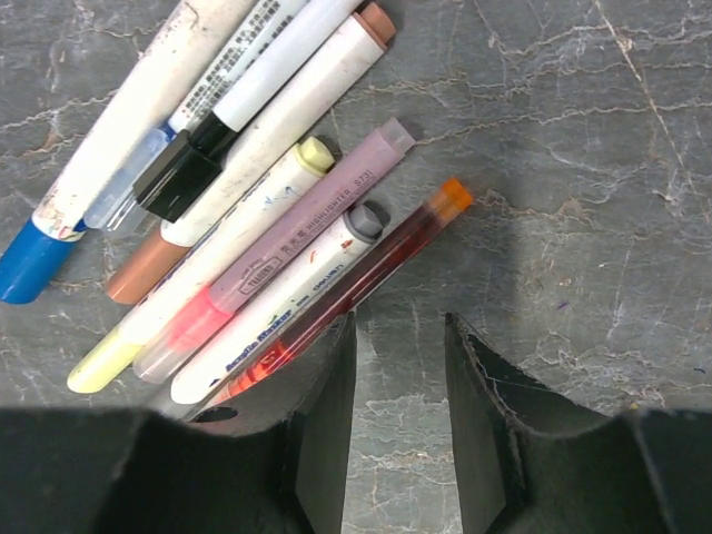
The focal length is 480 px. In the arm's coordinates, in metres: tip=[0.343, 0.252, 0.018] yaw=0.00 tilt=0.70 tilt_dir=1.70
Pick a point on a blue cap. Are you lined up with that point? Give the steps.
Blue cap: at (29, 264)
Where the gripper would land if it went straight down: (403, 315)
Error right in the picture ≈ -0.120 m
Error up in the picture ≈ 0.017 m
Picture right, in the arm's axes = (cos(yaw), sin(yaw)) = (cos(0.00), sin(0.00)) = (1.000, 0.000)
Picture up, in the arm's axes = (-sin(yaw), cos(yaw)) = (0.000, 1.000)
Move = error right * picture right + error up * picture up = -0.120 * (1.000, 0.000) + 0.017 * (0.000, 1.000) = (-0.120, 0.017) m
New position = tip + move = (0.343, 0.252) + (-0.120, 0.017) = (0.223, 0.269) m
Length of the move = sqrt((-0.120)^2 + 0.017^2) = 0.121 m
Lined up (within 0.02 m)? 0.121 >= 0.02, so no
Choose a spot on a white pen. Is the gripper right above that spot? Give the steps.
White pen: at (200, 25)
Where the gripper would land if it went straight down: (403, 315)
Error right in the picture ≈ -0.053 m
Error up in the picture ≈ 0.085 m
Picture right, in the arm's axes = (cos(yaw), sin(yaw)) = (cos(0.00), sin(0.00)) = (1.000, 0.000)
Picture up, in the arm's axes = (-sin(yaw), cos(yaw)) = (0.000, 1.000)
Move = error right * picture right + error up * picture up = -0.053 * (1.000, 0.000) + 0.085 * (0.000, 1.000) = (-0.053, 0.085) m
New position = tip + move = (0.343, 0.252) + (-0.053, 0.085) = (0.290, 0.337) m
Length of the move = sqrt((-0.053)^2 + 0.085^2) = 0.100 m
Lined up (within 0.02 m)? 0.100 >= 0.02, so no
